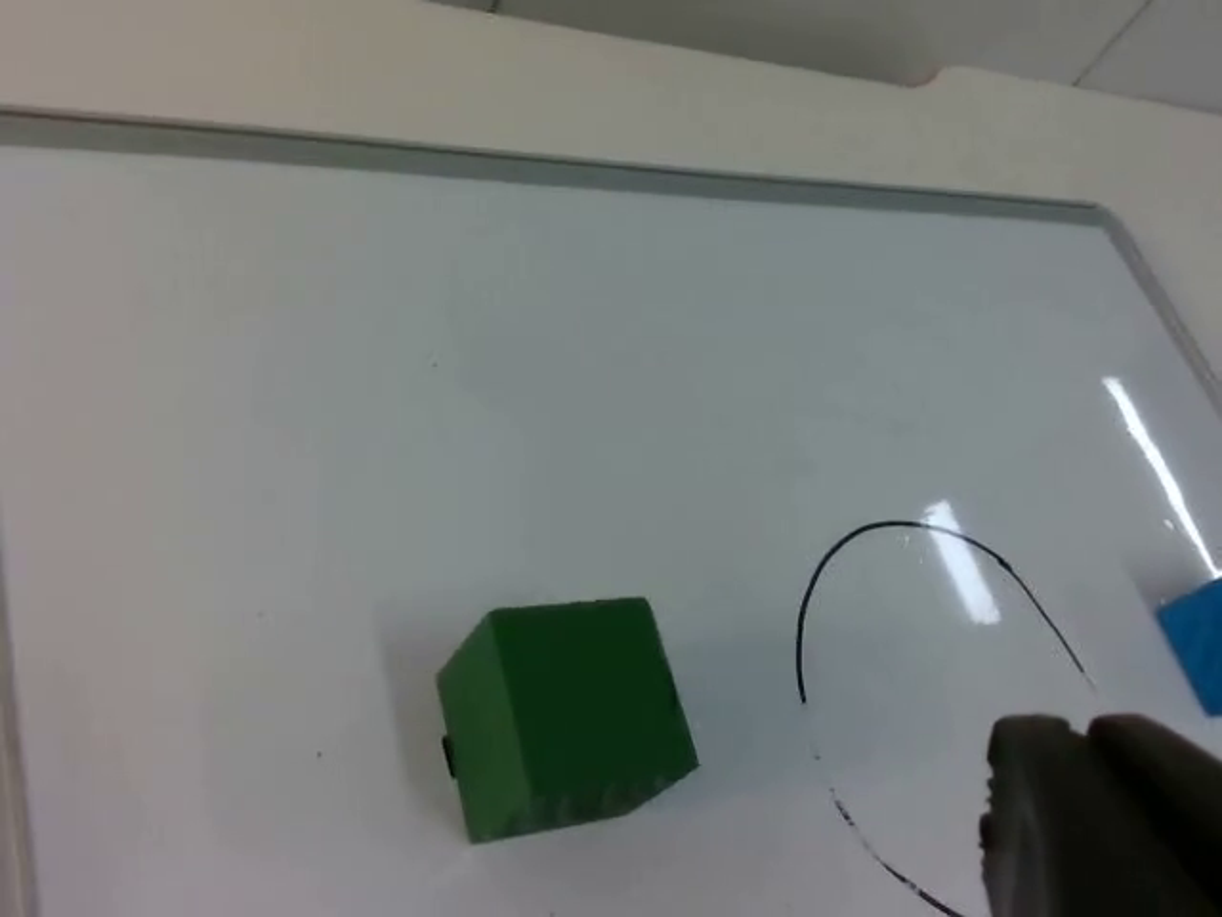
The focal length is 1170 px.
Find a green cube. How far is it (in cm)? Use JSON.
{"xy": [568, 717], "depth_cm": 30.3}
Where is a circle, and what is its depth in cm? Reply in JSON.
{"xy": [917, 709], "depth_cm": 42.3}
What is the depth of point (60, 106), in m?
0.411
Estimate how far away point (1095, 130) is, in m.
0.747
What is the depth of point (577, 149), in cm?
51.9
